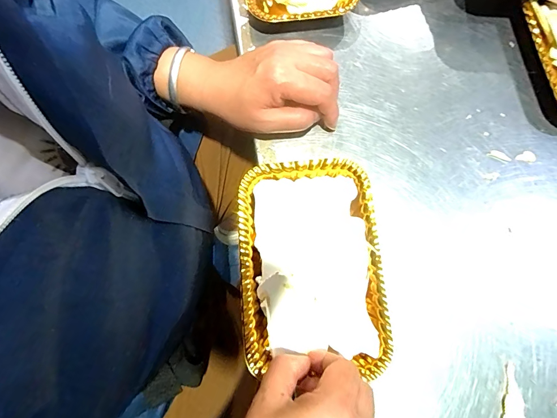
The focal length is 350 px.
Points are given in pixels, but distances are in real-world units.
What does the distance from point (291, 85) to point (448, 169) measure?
178mm

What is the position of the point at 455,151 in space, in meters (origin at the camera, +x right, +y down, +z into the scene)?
(0.177, -0.058, 0.354)

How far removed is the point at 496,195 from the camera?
0.34m

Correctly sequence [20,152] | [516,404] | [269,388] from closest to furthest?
1. [20,152]
2. [269,388]
3. [516,404]

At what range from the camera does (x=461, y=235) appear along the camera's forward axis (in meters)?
0.34

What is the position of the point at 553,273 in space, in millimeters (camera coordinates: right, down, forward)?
(253, 59, 330)

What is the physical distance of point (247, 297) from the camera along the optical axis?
0.31 meters

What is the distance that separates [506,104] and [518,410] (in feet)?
0.94

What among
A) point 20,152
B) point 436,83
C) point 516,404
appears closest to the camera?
point 20,152

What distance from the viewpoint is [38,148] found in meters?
0.17

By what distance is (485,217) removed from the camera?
34.0cm

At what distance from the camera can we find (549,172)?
13.89 inches

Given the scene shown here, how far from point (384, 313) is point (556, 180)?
0.740ft

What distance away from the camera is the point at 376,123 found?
1.174 ft

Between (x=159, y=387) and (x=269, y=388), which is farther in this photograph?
(x=159, y=387)

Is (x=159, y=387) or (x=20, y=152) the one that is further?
(x=159, y=387)

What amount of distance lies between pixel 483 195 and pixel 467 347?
142mm

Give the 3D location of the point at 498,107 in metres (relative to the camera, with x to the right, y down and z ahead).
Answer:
(0.229, -0.106, 0.366)

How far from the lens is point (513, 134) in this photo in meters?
0.36

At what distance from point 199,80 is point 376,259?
0.24m

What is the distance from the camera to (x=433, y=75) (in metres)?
0.37

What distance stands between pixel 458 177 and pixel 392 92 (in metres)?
0.11

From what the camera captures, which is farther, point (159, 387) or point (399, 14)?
point (399, 14)
